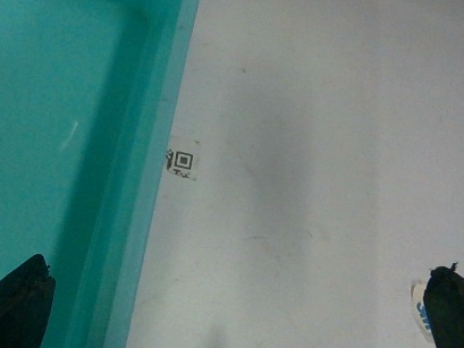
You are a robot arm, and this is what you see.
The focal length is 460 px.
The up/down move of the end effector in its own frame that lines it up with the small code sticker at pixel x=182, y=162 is 29 millimeters down.
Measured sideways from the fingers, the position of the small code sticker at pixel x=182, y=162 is 18 millimeters left.
